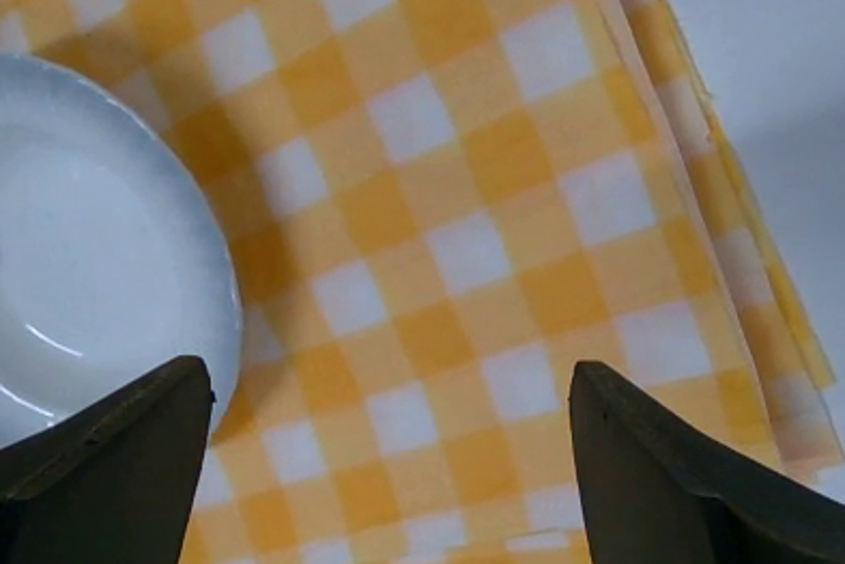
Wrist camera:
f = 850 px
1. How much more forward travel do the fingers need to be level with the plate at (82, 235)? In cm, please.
That'd be 15.9 centimetres.
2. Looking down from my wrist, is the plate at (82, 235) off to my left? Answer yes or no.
Yes.
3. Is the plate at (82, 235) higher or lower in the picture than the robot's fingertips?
The plate at (82, 235) is higher in the picture.
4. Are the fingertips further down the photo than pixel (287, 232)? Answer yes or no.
Yes.
